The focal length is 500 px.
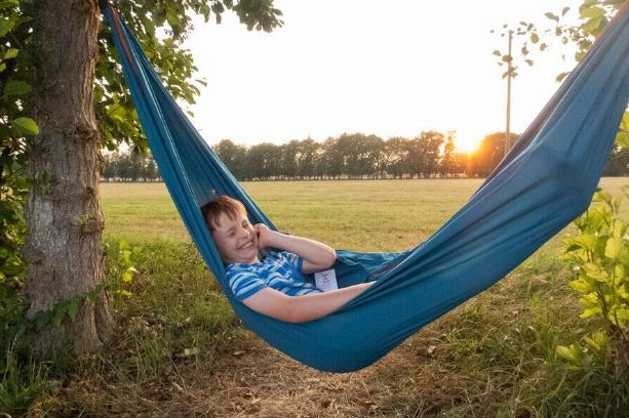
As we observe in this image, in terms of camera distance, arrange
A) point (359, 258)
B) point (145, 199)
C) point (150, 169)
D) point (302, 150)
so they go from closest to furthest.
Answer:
point (359, 258), point (145, 199), point (150, 169), point (302, 150)

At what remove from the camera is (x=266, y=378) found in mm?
2538

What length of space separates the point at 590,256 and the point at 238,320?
194cm

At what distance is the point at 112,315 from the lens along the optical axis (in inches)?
106

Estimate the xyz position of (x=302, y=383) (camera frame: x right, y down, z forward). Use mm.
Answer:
(-62, 878, 2506)

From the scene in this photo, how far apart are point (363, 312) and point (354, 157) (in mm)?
48492

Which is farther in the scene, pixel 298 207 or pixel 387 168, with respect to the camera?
pixel 387 168

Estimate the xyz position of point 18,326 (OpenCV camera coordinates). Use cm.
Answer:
(-138, 55, 233)

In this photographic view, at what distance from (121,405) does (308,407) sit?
0.81m

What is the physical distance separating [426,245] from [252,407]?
115 cm

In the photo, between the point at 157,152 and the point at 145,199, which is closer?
the point at 157,152

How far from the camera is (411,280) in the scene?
1750 millimetres

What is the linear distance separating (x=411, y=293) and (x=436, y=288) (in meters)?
0.09

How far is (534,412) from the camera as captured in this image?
193 cm

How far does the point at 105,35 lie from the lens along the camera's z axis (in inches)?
109

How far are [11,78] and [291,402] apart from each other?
2.01m

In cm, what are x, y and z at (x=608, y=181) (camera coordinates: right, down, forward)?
(1756, -162, 2969)

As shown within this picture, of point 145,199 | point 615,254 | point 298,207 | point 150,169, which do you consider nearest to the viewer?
point 615,254

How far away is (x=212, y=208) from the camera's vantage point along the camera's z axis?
90.8 inches

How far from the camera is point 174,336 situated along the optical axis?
278 centimetres

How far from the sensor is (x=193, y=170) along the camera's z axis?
104 inches

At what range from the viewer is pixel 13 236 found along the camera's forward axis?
8.67 feet

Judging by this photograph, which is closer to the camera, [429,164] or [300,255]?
[300,255]
